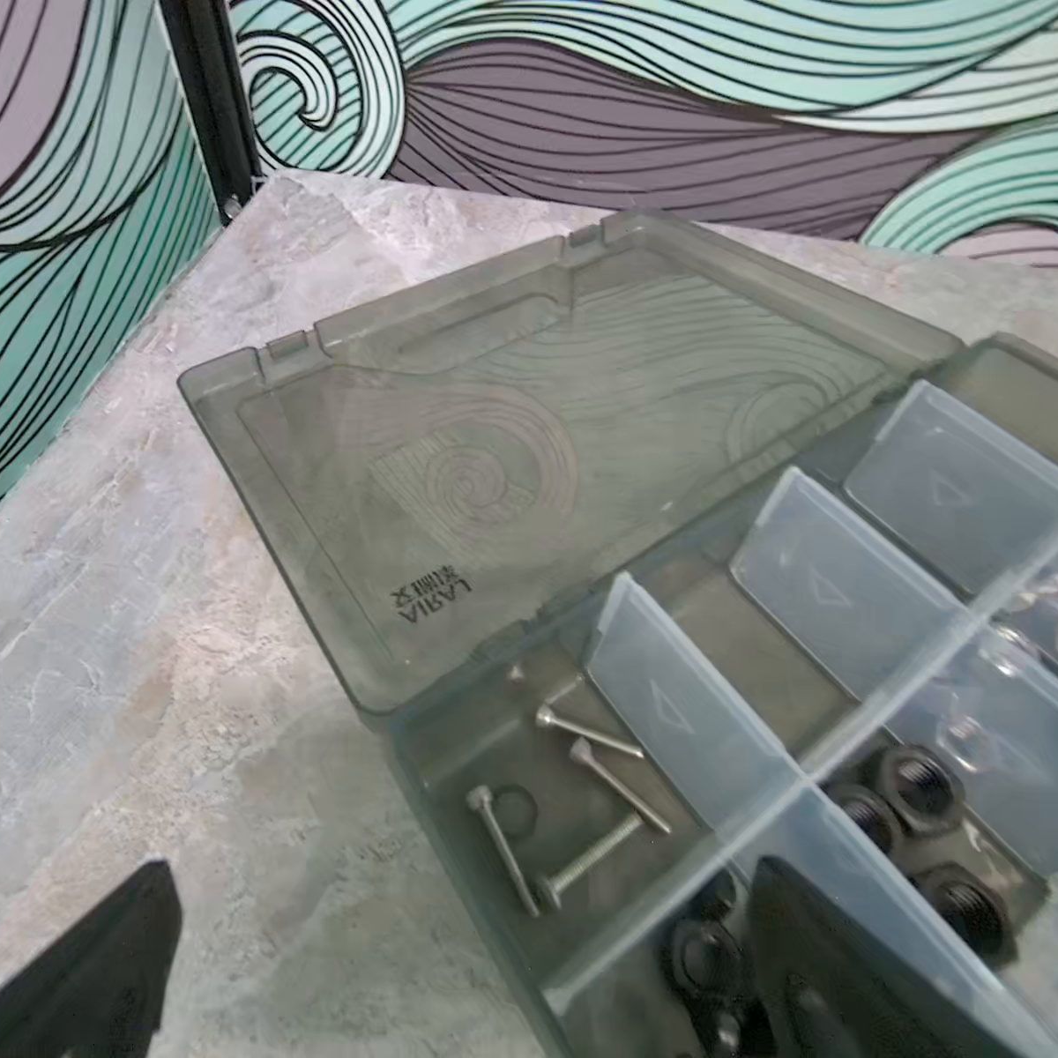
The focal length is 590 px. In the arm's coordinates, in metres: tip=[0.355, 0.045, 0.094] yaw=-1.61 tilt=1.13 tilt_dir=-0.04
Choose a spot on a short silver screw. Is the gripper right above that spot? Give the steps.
Short silver screw: pixel (478, 799)
Where the gripper would land: (464, 933)
Error right in the image ≈ 0.004 m
Error up in the image ≈ 0.030 m
Image right, in the arm's axes = (cos(yaw), sin(yaw)) = (cos(-1.61), sin(-1.61)) = (-0.039, -0.999)
Image up, in the arm's axes = (-sin(yaw), cos(yaw)) = (0.999, -0.039)
Move = error right × image right + error up × image up = 0.004 × (-0.039, -0.999) + 0.030 × (0.999, -0.039) = (0.030, -0.005) m
Target = tip + move = (0.355, 0.045) + (0.030, -0.005) = (0.385, 0.040) m
Distance to move = √(0.030² + (-0.005)²) = 0.030 m
Lined up (within 0.02 m)? 0.030 ≥ 0.02, so no
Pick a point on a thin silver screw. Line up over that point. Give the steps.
Thin silver screw: pixel (584, 758)
Where the gripper would land: (464, 933)
Error right in the image ≈ 0.035 m
Error up in the image ≈ 0.042 m
Image right, in the arm's axes = (cos(yaw), sin(yaw)) = (cos(-1.61), sin(-1.61)) = (-0.039, -0.999)
Image up, in the arm's axes = (-sin(yaw), cos(yaw)) = (0.999, -0.039)
Move = error right × image right + error up × image up = 0.035 × (-0.039, -0.999) + 0.042 × (0.999, -0.039) = (0.041, -0.037) m
Target = tip + move = (0.355, 0.045) + (0.041, -0.037) = (0.396, 0.008) m
Distance to move = √(0.041² + (-0.037)²) = 0.055 m
Lined up before the move (within 0.02 m)? 0.055 ≥ 0.02, so no
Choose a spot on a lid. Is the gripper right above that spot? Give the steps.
Lid: pixel (495, 428)
Where the gripper would land: (464, 933)
Error right in the image ≈ 0.013 m
Error up in the image ≈ 0.179 m
Image right, in the arm's axes = (cos(yaw), sin(yaw)) = (cos(-1.61), sin(-1.61)) = (-0.039, -0.999)
Image up, in the arm's axes = (-sin(yaw), cos(yaw)) = (0.999, -0.039)
Move = error right × image right + error up × image up = 0.013 × (-0.039, -0.999) + 0.179 × (0.999, -0.039) = (0.178, -0.020) m
Target = tip + move = (0.355, 0.045) + (0.178, -0.020) = (0.533, 0.025) m
Distance to move = √(0.178² + (-0.020)²) = 0.179 m
Lined up (within 0.02 m)? 0.179 ≥ 0.02, so no
